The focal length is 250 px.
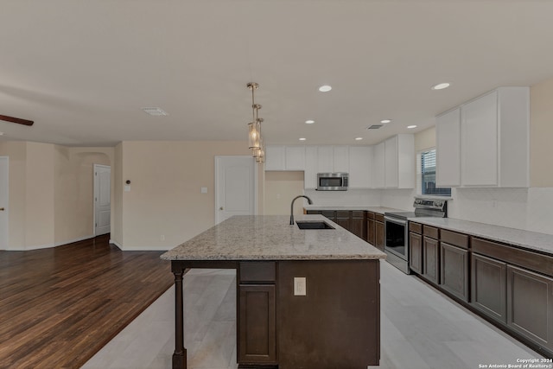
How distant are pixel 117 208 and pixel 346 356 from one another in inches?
224

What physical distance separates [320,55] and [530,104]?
237cm

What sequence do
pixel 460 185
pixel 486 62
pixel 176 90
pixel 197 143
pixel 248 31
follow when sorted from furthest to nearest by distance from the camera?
pixel 197 143, pixel 460 185, pixel 176 90, pixel 486 62, pixel 248 31

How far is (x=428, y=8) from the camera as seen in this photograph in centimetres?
145

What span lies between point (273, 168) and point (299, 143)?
821mm

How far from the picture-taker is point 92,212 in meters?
6.76

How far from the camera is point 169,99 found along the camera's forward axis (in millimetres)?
2906

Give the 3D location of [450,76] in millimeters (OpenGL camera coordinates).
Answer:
(1601, 993, -2316)

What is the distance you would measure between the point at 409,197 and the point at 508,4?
3975 mm

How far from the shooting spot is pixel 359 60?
2035 mm

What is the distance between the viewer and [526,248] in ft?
6.73

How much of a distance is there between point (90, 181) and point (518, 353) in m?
8.47

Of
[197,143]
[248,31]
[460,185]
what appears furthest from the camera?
[197,143]

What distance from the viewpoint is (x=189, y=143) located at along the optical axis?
17.7 feet

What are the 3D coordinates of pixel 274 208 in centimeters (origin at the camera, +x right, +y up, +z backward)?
(-5, -60, -623)

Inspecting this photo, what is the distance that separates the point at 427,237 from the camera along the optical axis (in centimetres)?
335

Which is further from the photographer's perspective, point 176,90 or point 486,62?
point 176,90

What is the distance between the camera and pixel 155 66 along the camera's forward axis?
6.96ft

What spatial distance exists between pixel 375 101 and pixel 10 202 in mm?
7478

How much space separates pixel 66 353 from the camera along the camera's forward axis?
2.08m

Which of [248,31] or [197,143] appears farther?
[197,143]

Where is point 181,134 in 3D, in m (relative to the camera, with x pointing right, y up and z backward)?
(-1.78, 0.94, -4.73)
